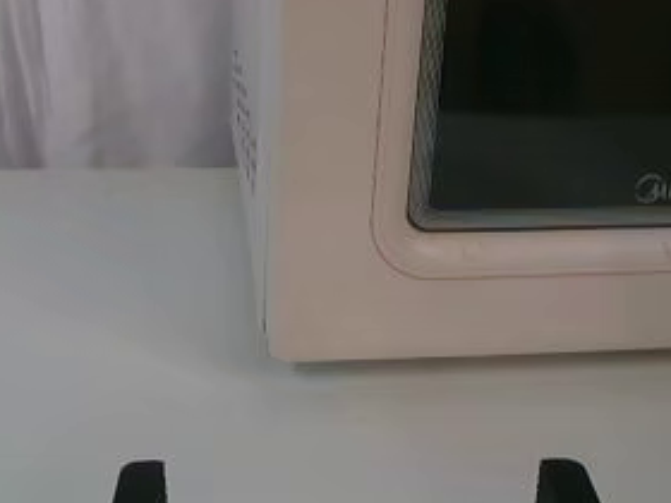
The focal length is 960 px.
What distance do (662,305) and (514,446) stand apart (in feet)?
0.313

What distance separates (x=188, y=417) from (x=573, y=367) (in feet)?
0.557

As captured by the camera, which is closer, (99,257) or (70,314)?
(70,314)

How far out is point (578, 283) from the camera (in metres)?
0.401

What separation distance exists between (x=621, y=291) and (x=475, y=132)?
9.9 cm

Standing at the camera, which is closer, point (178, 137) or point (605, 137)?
point (605, 137)

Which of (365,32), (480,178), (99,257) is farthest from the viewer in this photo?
(99,257)

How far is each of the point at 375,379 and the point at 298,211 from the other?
0.092m

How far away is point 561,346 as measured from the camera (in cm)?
41.5

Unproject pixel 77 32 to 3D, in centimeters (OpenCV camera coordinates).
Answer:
(-17.8, -15.2, 64.1)

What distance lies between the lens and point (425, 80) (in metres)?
0.350

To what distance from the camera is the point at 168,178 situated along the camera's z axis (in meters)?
0.613

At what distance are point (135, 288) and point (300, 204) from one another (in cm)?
15.0

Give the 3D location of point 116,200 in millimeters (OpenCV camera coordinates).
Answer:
(-134, -32, 578)

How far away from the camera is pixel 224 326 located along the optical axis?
1.476ft

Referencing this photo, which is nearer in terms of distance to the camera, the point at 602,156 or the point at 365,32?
the point at 365,32

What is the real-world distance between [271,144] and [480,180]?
0.085 metres

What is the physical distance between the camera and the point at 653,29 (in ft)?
1.179

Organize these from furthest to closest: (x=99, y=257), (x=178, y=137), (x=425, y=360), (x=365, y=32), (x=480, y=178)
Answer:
(x=178, y=137)
(x=99, y=257)
(x=425, y=360)
(x=480, y=178)
(x=365, y=32)

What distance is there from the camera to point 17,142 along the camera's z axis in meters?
0.669

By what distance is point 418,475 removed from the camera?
1.181ft

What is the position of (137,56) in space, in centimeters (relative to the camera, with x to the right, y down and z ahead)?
(-13.9, -13.8, 65.6)

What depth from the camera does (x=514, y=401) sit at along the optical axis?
0.405 m
